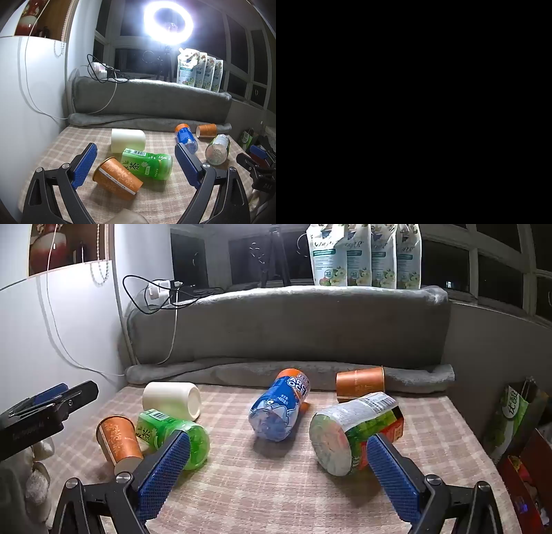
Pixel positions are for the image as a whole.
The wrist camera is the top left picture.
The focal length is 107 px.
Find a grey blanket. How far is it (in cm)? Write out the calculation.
Location: (151, 101)
Endpoints: (149, 130), (152, 80)
Span in the image = sqrt((152 - 149)^2 + (130 - 80)^2) = 50 px
Physical span ≈ 21.1 cm
Depth = focal length * physical span / span in the image = 107 * 21.1 / 50 = 45.2 cm
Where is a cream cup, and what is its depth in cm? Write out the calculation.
Location: (127, 140)
Endpoints: (110, 140), (145, 141)
Span in the image = sqrt((145 - 110)^2 + (141 - 140)^2) = 35 px
Physical span ≈ 9.6 cm
Depth = focal length * physical span / span in the image = 107 * 9.6 / 35 = 29.3 cm
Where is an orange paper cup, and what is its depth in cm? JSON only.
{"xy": [118, 175], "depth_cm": 16.9}
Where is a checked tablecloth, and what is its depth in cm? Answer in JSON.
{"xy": [155, 203], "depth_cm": 16.4}
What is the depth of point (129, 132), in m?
0.301
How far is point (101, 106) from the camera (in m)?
0.457
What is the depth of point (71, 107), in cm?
46.3
